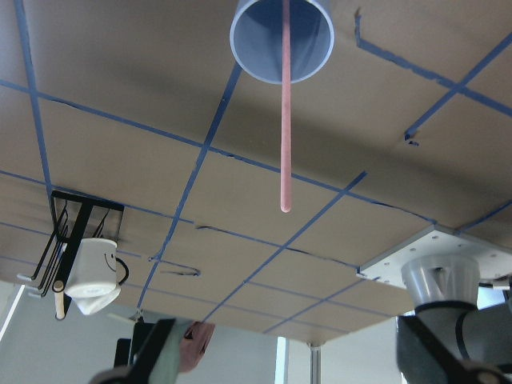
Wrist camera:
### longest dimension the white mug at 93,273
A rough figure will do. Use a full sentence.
Physically, the white mug at 93,273 is about 4 inches in length.

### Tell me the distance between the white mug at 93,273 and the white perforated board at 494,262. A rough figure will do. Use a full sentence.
Going straight from the white mug at 93,273 to the white perforated board at 494,262 covers 30 inches.

